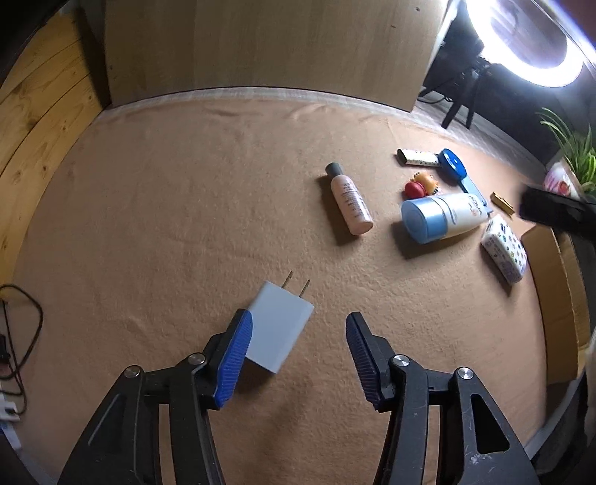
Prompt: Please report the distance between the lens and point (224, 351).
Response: about 8.2 centimetres

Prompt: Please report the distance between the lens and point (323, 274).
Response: about 17.1 centimetres

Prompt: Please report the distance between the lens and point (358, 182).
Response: about 21.7 centimetres

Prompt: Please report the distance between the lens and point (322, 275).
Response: about 17.0 centimetres

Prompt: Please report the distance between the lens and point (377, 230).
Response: about 19.5 centimetres

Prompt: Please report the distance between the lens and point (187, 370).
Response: about 6.8 centimetres

